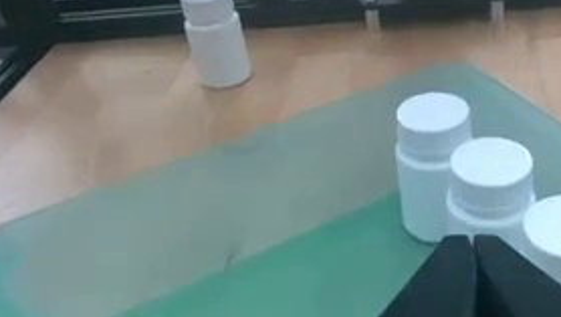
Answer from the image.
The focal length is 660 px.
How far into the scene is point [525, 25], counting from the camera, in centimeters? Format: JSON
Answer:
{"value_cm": 53}
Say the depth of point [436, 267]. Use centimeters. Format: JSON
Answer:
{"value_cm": 9}
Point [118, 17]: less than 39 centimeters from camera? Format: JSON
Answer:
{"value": false}
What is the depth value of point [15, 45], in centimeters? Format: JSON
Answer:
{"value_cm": 63}
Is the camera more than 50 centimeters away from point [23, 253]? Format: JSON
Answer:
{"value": false}
